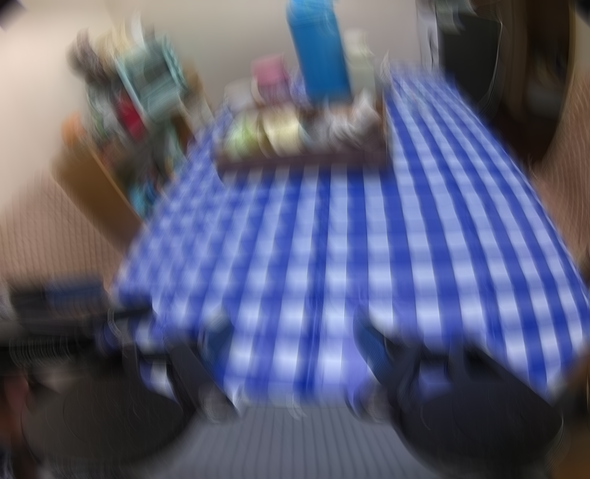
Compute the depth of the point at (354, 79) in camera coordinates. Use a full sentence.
The point at (354, 79) appears at a camera distance of 588 millimetres.
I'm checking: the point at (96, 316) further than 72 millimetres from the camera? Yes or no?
yes
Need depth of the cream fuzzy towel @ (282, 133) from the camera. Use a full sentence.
From where the picture was taken, the cream fuzzy towel @ (282, 133) is about 508 millimetres away.
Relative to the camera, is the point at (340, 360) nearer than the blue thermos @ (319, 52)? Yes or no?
yes
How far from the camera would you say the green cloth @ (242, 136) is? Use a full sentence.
The picture puts the green cloth @ (242, 136) at a depth of 532 millimetres.
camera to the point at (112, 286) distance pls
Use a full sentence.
From the lens, the point at (112, 286) is about 949 millimetres away.
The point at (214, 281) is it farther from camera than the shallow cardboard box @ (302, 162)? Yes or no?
no
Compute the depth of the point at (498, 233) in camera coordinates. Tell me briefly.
The camera depth at the point at (498, 233) is 323 millimetres.
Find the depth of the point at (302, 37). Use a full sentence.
The camera sees the point at (302, 37) at a depth of 527 millimetres.
